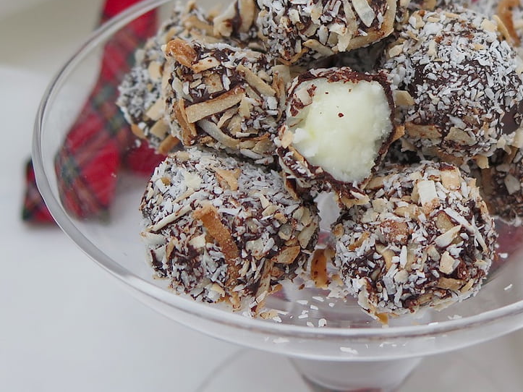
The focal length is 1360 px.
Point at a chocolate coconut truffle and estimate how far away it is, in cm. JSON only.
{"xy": [224, 227], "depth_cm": 26.3}
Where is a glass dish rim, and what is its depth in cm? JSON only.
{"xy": [340, 330], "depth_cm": 25.4}
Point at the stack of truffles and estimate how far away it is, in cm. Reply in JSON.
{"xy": [354, 128], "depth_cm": 27.0}
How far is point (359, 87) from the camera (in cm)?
27.3
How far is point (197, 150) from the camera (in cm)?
28.1
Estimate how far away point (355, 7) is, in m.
0.28
